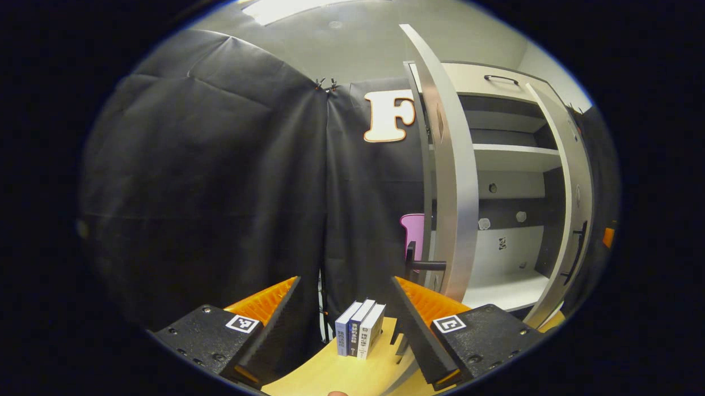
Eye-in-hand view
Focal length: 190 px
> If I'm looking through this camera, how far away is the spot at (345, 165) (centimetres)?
76.2cm
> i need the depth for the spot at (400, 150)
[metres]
0.667m
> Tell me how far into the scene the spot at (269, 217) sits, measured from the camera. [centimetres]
46.7cm
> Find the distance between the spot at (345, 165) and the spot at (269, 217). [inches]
16.5in
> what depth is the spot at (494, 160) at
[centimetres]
36.7cm
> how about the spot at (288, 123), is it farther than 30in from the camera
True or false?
False
